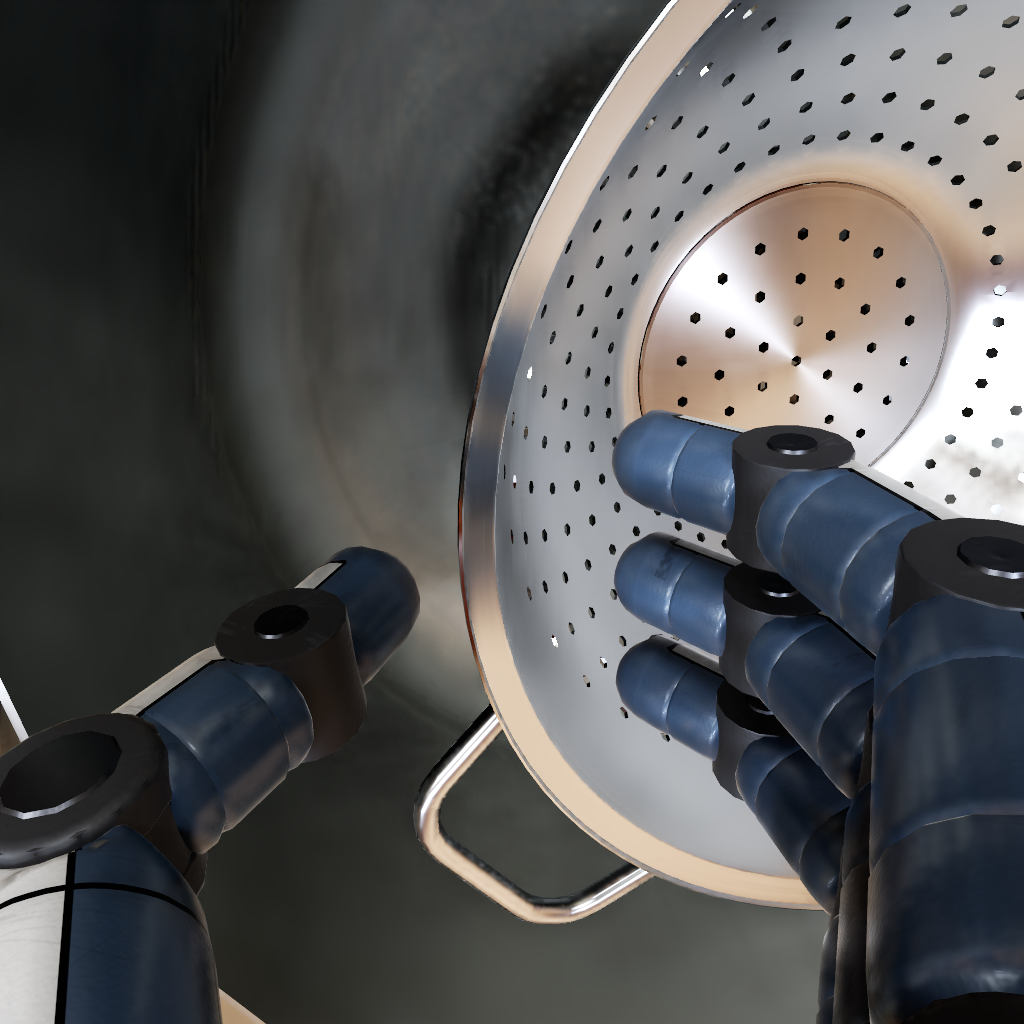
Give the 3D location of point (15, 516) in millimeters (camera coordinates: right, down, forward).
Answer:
(-71, 1, 105)

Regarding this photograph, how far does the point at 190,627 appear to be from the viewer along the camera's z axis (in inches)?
6.67

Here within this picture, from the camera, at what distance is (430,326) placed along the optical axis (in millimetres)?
241

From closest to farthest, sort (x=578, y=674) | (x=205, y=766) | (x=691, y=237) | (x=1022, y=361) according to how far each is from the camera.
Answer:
(x=205, y=766), (x=578, y=674), (x=691, y=237), (x=1022, y=361)

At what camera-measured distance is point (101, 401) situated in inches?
5.32

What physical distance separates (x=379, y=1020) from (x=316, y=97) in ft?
0.764

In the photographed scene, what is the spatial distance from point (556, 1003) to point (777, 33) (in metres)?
0.253

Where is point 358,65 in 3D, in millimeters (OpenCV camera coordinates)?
(-43, -124, 206)

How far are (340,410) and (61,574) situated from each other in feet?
0.448

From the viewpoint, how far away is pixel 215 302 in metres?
0.206

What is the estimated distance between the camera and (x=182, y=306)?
7.21 inches

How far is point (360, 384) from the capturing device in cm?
24.5

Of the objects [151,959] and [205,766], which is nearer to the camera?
[151,959]

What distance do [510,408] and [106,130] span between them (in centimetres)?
8.9

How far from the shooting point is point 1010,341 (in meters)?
0.237

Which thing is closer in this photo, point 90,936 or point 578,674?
point 90,936

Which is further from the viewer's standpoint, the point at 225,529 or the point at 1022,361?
the point at 1022,361

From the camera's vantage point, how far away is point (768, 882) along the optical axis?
18.9 cm

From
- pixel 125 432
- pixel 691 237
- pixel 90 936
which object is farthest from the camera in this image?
pixel 691 237

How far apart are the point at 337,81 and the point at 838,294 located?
161mm

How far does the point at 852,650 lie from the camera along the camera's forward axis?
9.7 centimetres

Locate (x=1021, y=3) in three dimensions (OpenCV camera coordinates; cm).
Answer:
(11.5, -11.5, 16.7)

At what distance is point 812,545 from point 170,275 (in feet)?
0.498
